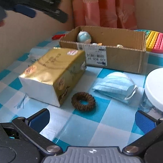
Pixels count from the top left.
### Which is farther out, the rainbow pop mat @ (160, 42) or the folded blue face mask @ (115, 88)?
The rainbow pop mat

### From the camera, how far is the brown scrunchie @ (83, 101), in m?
0.263 m

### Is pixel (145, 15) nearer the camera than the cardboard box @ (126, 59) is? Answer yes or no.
No

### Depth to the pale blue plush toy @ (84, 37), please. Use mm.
409 mm

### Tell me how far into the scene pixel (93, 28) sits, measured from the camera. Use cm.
42.1 cm

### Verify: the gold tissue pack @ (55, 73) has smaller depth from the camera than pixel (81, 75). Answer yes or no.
Yes

